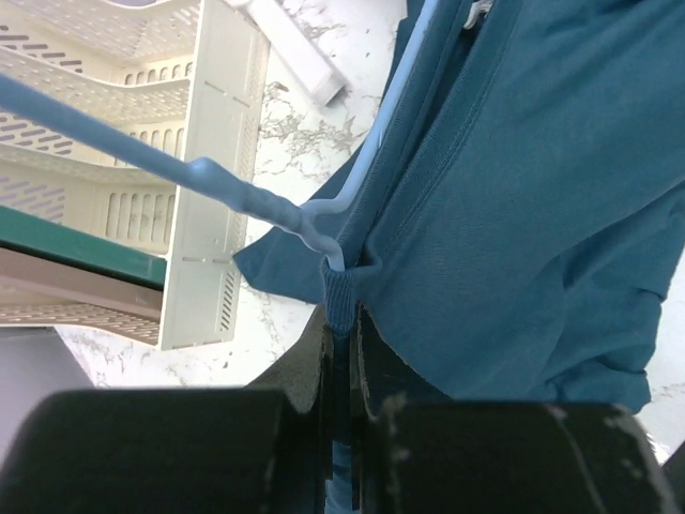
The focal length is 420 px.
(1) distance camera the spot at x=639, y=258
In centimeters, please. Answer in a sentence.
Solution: The spot at x=639, y=258 appears at a camera distance of 25.9 centimeters.
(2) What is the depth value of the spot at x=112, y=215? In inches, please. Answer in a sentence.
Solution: From where the picture was taken, the spot at x=112, y=215 is about 21.7 inches away.
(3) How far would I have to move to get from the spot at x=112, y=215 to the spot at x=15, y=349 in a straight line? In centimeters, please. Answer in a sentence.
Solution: The segment joining the spot at x=112, y=215 and the spot at x=15, y=349 has a length of 26.5 centimeters.
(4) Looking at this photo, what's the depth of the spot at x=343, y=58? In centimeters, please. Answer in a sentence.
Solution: The spot at x=343, y=58 has a depth from the camera of 40.0 centimeters.
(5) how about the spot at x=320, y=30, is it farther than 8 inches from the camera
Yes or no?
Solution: Yes.
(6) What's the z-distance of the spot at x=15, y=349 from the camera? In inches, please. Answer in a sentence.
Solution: The distance from the camera to the spot at x=15, y=349 is 23.9 inches.
